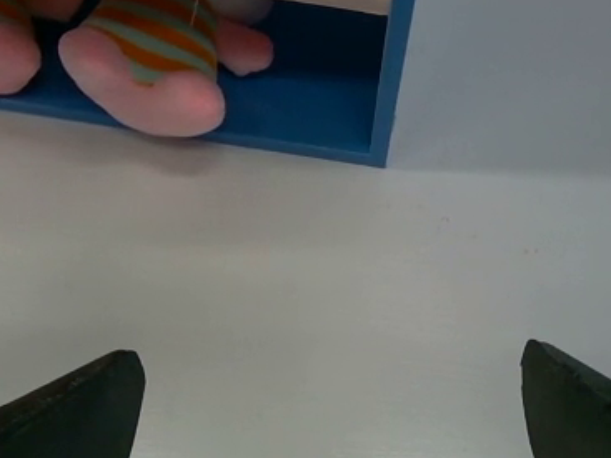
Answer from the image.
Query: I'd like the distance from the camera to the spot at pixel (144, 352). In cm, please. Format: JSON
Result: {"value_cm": 38.2}
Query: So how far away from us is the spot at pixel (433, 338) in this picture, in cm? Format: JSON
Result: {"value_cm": 38.5}
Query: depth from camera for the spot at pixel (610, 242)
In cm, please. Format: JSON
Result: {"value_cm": 41.9}
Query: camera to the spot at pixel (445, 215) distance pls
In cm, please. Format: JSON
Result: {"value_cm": 42.9}
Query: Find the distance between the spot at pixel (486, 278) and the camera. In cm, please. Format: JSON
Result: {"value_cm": 40.5}
